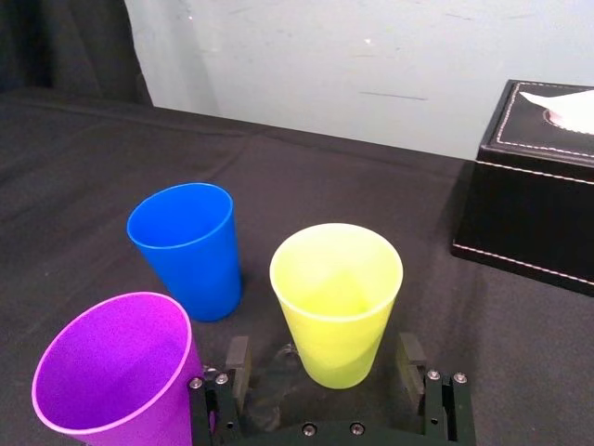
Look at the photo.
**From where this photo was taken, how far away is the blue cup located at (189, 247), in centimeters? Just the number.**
20.1

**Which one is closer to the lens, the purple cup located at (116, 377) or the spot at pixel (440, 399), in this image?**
spot at pixel (440, 399)

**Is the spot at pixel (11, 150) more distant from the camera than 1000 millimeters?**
no

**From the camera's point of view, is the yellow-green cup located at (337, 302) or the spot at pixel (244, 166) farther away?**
spot at pixel (244, 166)

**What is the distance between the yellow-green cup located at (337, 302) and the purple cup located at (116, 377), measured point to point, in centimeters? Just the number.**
12.8

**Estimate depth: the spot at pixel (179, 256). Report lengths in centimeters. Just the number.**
20.3

